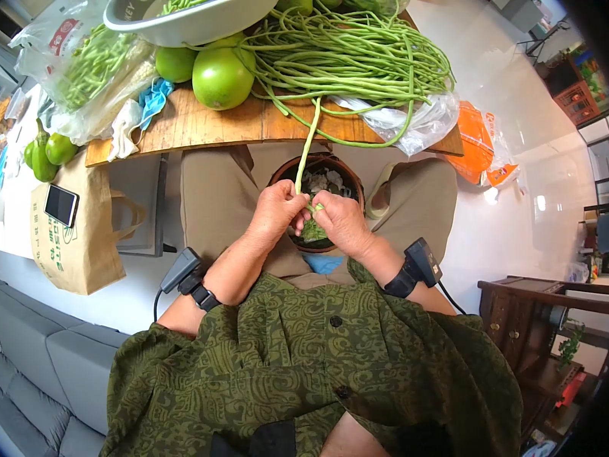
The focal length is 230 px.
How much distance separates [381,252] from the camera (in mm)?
329

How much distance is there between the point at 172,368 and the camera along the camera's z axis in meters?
0.170

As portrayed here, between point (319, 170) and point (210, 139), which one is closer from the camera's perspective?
point (210, 139)

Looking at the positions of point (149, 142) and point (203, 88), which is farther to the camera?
point (149, 142)

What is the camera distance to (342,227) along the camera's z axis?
33.1 cm

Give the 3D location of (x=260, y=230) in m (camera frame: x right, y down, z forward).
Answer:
(-0.059, 0.003, 0.308)

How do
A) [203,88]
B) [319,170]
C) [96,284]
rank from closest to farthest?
[203,88] → [96,284] → [319,170]

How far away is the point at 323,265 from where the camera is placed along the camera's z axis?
0.449 meters

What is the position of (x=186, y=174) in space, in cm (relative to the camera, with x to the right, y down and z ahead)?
(-19.7, -9.2, 35.1)

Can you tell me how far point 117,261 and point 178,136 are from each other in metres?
0.323

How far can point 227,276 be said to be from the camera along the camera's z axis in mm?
294

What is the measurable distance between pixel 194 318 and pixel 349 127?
0.362 m

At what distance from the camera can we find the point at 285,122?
13.13 inches

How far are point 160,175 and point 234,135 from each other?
514 mm

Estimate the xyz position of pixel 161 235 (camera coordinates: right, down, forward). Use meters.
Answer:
(-0.483, 0.023, 0.684)

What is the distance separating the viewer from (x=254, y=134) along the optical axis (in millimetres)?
329

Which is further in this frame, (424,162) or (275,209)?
(424,162)

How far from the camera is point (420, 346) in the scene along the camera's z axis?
186mm

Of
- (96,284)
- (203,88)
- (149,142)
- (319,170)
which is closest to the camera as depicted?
(203,88)

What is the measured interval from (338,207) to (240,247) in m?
0.147

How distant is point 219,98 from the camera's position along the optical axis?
0.867 ft

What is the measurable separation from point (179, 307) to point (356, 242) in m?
0.264

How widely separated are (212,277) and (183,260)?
0.045 meters
